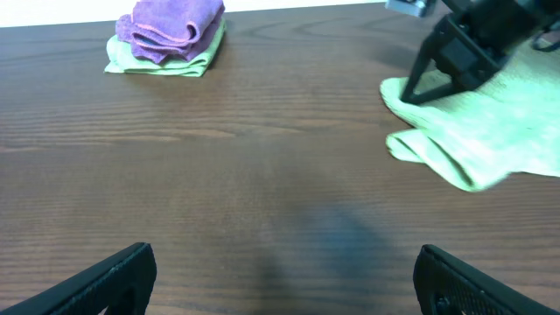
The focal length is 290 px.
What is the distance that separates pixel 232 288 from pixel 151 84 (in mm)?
305

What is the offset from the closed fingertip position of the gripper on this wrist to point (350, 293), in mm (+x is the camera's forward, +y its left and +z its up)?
(109, -51, -64)

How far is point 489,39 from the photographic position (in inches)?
9.52

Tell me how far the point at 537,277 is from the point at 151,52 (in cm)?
46.1

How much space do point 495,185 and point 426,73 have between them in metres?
0.149

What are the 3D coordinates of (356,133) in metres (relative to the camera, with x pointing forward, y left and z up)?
(0.312, -0.083, 0.028)

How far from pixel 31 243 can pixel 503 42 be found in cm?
43.7

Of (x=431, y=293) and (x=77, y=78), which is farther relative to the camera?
(x=77, y=78)

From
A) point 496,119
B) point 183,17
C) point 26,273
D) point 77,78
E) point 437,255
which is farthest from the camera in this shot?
point 77,78

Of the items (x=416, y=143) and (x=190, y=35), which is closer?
(x=416, y=143)

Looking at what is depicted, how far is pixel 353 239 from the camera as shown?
23.1 centimetres

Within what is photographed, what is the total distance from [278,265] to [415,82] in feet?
0.773

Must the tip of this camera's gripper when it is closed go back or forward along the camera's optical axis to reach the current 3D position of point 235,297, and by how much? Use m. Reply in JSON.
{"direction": "forward", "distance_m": 0.110}

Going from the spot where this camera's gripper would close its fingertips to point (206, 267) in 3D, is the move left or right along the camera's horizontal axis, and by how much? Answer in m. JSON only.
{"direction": "left", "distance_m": 0.057}

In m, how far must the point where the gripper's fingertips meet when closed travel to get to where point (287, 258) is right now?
0.136

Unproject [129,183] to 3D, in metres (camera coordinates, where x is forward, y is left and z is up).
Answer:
(0.278, 0.149, -0.024)

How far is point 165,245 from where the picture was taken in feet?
0.766

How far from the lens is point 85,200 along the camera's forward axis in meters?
0.266

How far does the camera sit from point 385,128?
31.6 cm

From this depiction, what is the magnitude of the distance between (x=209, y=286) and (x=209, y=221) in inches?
2.16

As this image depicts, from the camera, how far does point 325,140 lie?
1.006ft

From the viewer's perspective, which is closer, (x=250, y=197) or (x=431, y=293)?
(x=431, y=293)

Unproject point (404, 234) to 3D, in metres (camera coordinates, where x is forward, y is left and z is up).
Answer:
(0.232, -0.102, -0.063)

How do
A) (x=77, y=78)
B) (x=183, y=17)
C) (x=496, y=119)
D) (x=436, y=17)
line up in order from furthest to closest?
(x=436, y=17)
(x=77, y=78)
(x=183, y=17)
(x=496, y=119)

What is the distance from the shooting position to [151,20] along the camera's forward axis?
35.9 cm

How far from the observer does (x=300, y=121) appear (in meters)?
0.329

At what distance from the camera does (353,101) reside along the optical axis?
35.0 centimetres
